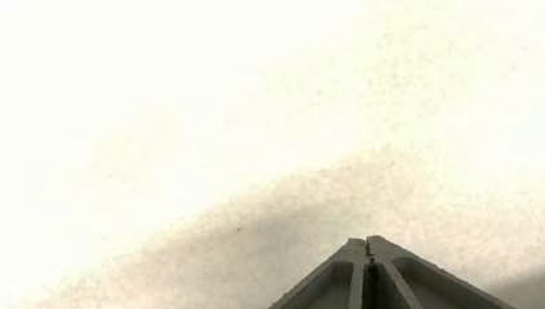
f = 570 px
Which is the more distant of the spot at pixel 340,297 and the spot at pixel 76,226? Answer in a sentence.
The spot at pixel 76,226 is the farther one.
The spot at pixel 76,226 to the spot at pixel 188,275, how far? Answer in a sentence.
That's roughly 1.8 inches.
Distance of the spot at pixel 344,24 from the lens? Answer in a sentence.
The depth is 8.5 inches.
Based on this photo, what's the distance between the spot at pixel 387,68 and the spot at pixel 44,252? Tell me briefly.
Somewhere around 5.7 inches.
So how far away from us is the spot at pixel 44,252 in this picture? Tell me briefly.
Depth: 8.5 inches.
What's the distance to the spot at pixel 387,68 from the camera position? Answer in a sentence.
It's 8.3 inches away.
